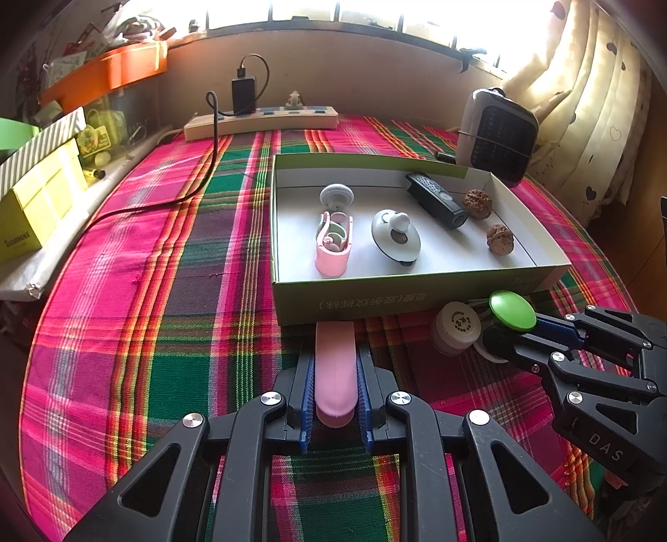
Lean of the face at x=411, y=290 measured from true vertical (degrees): 0
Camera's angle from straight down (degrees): 42
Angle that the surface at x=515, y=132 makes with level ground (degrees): 83
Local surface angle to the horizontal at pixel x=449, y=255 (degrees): 0
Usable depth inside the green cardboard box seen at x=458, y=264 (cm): 3.5
